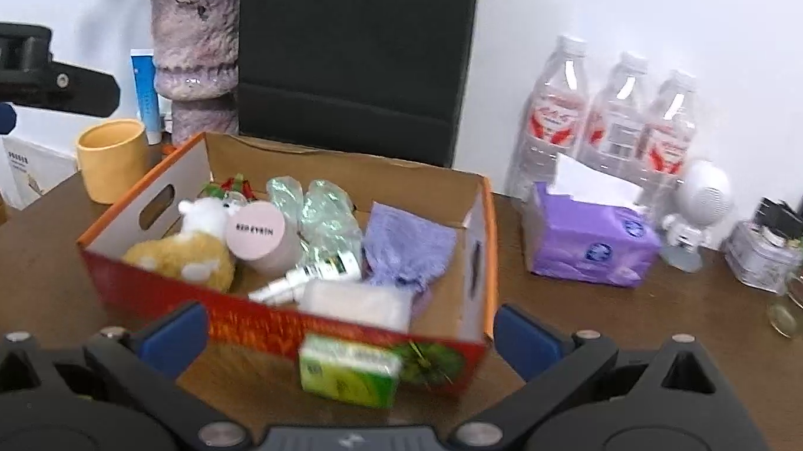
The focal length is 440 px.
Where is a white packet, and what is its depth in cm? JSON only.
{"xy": [357, 301], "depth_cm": 31.9}
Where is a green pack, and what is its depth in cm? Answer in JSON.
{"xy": [349, 372], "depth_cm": 27.1}
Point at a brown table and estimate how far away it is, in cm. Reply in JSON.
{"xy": [619, 310], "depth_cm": 37.6}
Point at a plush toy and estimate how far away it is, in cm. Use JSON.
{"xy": [187, 248], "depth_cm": 33.7}
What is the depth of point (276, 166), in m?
0.492
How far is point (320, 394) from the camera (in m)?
0.298
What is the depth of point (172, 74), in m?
0.509
